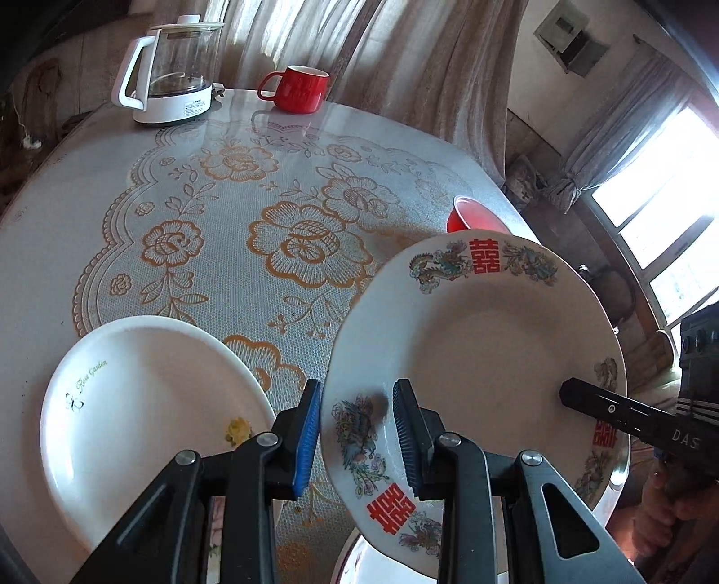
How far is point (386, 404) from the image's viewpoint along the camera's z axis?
122mm

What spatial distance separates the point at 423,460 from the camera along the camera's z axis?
7.3 cm

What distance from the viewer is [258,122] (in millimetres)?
333

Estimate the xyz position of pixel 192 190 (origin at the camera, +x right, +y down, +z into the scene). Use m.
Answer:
(-0.165, -0.123, 0.220)

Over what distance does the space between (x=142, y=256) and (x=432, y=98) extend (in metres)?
1.70

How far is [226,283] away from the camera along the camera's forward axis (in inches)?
7.46

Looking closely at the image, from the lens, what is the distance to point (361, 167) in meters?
0.36

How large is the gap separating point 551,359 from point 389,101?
167.0cm

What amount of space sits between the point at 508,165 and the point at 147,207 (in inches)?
111.19

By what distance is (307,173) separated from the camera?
299 mm

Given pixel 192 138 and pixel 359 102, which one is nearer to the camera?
pixel 192 138

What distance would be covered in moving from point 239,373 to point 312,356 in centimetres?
6.2

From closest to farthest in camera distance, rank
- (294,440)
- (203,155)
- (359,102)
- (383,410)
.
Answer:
(294,440) → (383,410) → (203,155) → (359,102)

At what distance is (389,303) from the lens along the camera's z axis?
0.13m

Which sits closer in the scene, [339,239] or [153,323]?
[153,323]

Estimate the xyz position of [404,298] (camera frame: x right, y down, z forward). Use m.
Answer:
(0.023, -0.008, 0.136)

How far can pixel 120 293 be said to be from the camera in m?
0.15
